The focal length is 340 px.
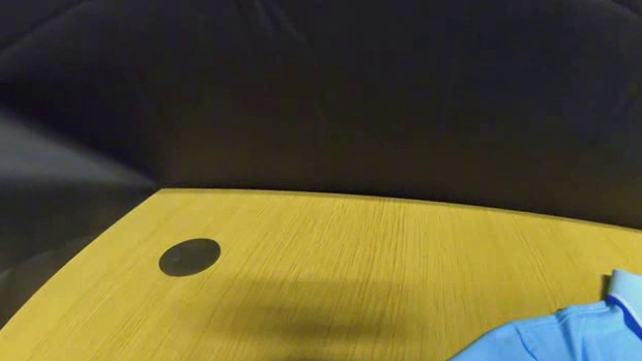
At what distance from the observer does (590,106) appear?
0.635 ft

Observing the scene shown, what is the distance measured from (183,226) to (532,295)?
0.295 meters

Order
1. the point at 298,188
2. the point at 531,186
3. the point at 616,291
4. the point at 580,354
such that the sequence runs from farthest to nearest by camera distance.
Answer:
the point at 298,188 > the point at 531,186 > the point at 616,291 > the point at 580,354

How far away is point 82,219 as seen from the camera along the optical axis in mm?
329

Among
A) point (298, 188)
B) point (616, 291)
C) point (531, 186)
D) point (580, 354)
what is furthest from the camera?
point (298, 188)

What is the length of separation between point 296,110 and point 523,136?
0.181m

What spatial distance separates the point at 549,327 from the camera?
0.151 m

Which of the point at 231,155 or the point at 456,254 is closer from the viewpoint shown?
the point at 456,254

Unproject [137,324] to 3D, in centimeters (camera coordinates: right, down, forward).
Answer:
(-12.2, 9.5, 17.1)

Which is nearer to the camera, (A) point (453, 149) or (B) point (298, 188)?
(A) point (453, 149)

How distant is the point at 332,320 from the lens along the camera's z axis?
0.172 m

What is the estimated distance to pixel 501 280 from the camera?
0.192 m

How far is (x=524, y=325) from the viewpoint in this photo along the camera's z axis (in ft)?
0.508

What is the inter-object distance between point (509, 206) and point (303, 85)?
8.85 inches

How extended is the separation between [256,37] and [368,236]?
194 mm

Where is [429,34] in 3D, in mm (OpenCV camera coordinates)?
(69, -119, 200)

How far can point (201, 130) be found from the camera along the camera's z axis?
11.37 inches

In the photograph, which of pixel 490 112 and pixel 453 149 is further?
pixel 453 149

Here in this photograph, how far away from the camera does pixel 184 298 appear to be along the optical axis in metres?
0.193

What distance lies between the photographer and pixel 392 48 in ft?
0.699

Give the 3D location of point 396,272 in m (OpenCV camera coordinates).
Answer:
(0.050, 0.068, 0.208)

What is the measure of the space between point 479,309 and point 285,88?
22.4 centimetres

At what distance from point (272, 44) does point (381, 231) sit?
18.5 cm
